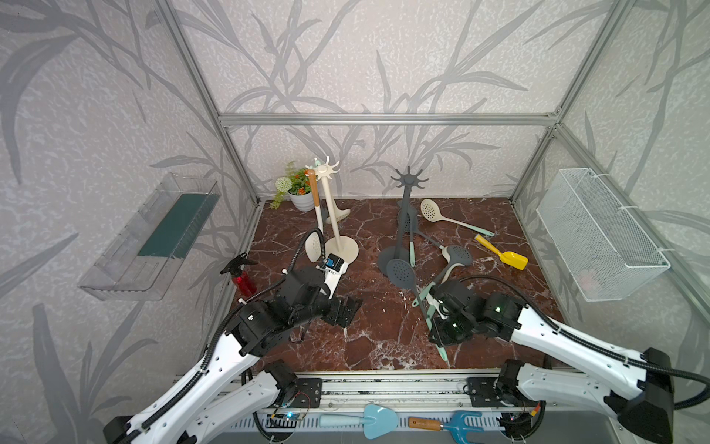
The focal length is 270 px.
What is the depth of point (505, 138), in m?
1.053
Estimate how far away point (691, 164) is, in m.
0.584
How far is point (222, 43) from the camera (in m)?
0.795
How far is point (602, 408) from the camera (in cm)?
47.5
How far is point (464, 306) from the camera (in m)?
0.571
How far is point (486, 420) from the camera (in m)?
0.714
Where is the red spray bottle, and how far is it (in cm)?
(242, 282), 88.3 cm
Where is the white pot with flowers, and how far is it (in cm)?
(294, 184), 107.8 cm
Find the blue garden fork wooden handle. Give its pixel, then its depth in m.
(460, 418), 0.698 m
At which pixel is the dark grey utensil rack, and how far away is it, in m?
(409, 179), 0.720 m
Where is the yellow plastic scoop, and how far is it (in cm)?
(512, 259), 101.3 cm
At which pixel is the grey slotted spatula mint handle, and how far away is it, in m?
(409, 213), 1.114 m
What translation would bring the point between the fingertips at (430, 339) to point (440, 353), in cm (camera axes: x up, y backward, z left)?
-1.8, 4.1, -1.7
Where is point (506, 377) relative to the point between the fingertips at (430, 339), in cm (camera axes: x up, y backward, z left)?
-6.2, 7.4, -16.8
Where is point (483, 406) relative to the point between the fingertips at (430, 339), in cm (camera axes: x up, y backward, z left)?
-17.6, 0.8, -13.9
